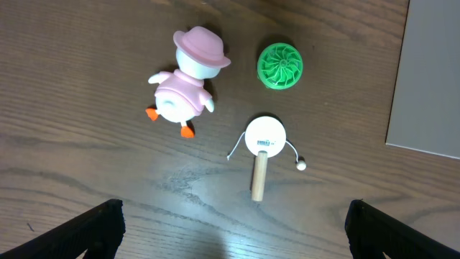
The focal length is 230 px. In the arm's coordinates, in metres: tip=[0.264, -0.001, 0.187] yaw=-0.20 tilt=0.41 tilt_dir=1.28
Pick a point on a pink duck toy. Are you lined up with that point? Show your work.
Pink duck toy: pixel (182, 99)
Spot straight below the gripper: (225, 149)
Gap right in the image ≈ -0.044 m
Gap up in the image ≈ 0.057 m
Image right, in the arm's axes = (cos(yaw), sin(yaw)) = (cos(-0.20), sin(-0.20)) = (0.980, -0.199)
Image up, in the arm's axes = (-sin(yaw), cos(yaw)) = (0.199, 0.980)
Move = gap right * image right + gap up * image up = -0.044 * (0.980, -0.199) + 0.057 * (0.199, 0.980) = (-0.032, 0.065) m
New position = tip + move = (0.264, -0.001) + (-0.032, 0.065) = (0.232, 0.064) m
Length of the move = sqrt((-0.032)^2 + 0.065^2) = 0.072 m
Lined up (within 0.02 m)? 0.072 >= 0.02, so no
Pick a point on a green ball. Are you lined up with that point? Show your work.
Green ball: pixel (280, 65)
Spot straight below the gripper: (225, 149)
Gap right in the image ≈ 0.060 m
Gap up in the image ≈ 0.097 m
Image right, in the arm's axes = (cos(yaw), sin(yaw)) = (cos(-0.20), sin(-0.20)) = (0.980, -0.199)
Image up, in the arm's axes = (-sin(yaw), cos(yaw)) = (0.199, 0.980)
Move = gap right * image right + gap up * image up = 0.060 * (0.980, -0.199) + 0.097 * (0.199, 0.980) = (0.078, 0.083) m
New position = tip + move = (0.264, -0.001) + (0.078, 0.083) = (0.342, 0.082) m
Length of the move = sqrt(0.078^2 + 0.083^2) = 0.114 m
Lined up (within 0.02 m)? 0.114 >= 0.02, so no
